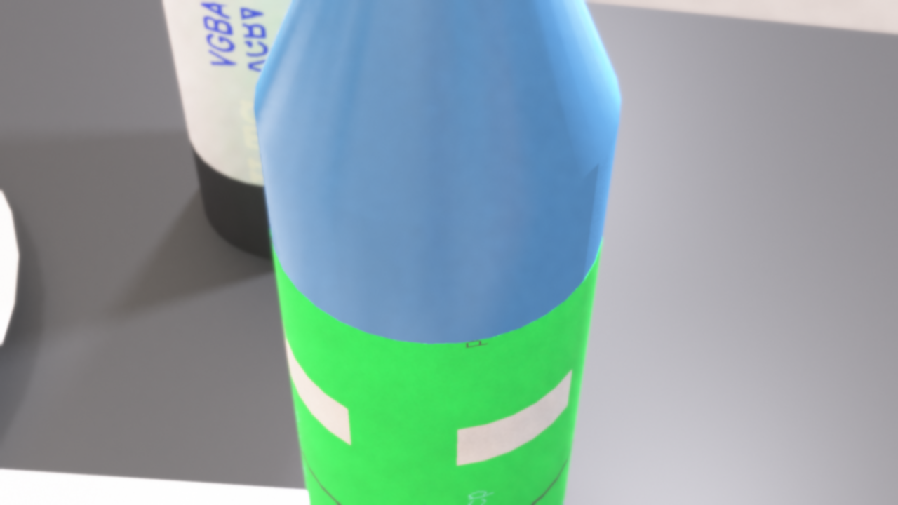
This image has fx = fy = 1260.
1. Can you tell me whether the spot at pixel column 788, row 466 or the spot at pixel column 499, row 254 is closer to the camera?
spot at pixel column 499, row 254
2. At what distance from the camera does the spot at pixel column 511, row 92 appear, in cm? A rough figure will do. Leave out the unit.
23
3. Find the distance between the spot at pixel column 277, row 346 and the camera. Use cm. A rough figure will do. Leave out the unit.
45
4. Range to the spot at pixel column 302, row 217, in cm? A rough figure will do. Leave out the unit.
25
5. i need the depth for the spot at pixel column 697, row 286
Use cm. A rough figure will do. Leave out the unit.
47
6. More than 20 cm between the camera and the spot at pixel column 264, row 213? Return a boolean.
true
